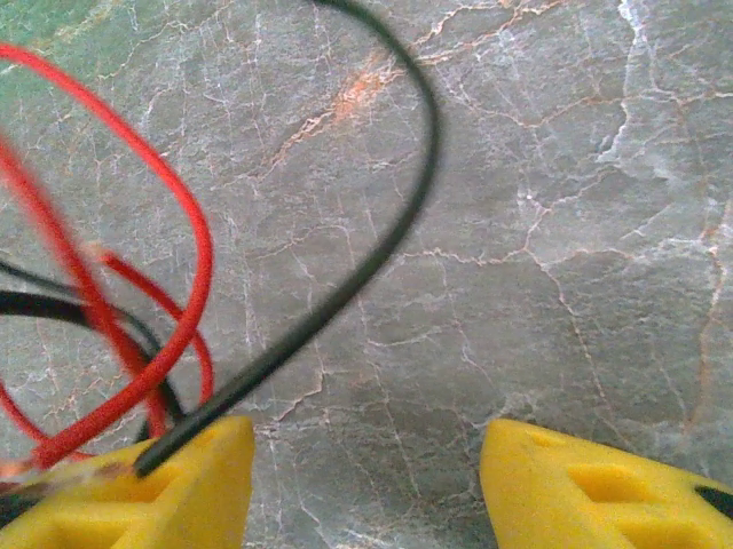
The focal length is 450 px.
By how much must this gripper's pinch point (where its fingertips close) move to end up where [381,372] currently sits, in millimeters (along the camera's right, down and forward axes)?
(2, -11, 12)

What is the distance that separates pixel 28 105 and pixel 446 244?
0.629 ft

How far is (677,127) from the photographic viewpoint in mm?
84

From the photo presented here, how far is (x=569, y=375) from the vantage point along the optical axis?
0.289ft

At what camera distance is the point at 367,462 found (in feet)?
0.344

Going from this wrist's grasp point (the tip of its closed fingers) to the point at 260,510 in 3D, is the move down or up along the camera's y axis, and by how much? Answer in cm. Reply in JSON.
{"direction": "down", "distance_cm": 2.8}

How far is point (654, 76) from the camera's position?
0.284 ft

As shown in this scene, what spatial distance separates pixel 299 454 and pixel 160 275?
0.236ft

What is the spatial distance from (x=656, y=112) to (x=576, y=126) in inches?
0.56

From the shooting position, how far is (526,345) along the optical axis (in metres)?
0.092

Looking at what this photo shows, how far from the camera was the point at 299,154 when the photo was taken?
0.122 metres

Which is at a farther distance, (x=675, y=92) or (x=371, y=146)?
(x=371, y=146)

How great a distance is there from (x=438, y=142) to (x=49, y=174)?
15.8cm

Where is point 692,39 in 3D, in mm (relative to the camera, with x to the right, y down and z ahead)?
(61, -44, 84)

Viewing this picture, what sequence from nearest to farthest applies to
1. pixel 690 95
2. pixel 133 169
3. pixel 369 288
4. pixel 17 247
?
pixel 690 95
pixel 369 288
pixel 133 169
pixel 17 247

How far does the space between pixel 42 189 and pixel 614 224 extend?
0.654 ft

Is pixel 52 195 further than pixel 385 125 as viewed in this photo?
Yes

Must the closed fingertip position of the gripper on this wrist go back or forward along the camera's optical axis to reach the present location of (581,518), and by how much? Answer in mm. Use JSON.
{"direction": "back", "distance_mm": 36}

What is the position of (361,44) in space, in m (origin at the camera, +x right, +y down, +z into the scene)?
(-0.003, -0.060, 0.117)

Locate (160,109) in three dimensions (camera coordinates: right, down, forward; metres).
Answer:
(-0.070, -0.054, 0.149)

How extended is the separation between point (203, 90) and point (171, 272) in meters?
0.058

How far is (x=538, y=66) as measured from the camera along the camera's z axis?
0.316 feet

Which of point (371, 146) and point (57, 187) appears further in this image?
point (57, 187)

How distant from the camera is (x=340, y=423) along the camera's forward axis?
109mm

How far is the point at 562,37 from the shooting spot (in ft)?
0.311

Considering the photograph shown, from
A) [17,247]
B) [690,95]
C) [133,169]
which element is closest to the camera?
[690,95]

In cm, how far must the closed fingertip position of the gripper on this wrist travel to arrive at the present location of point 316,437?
2.4
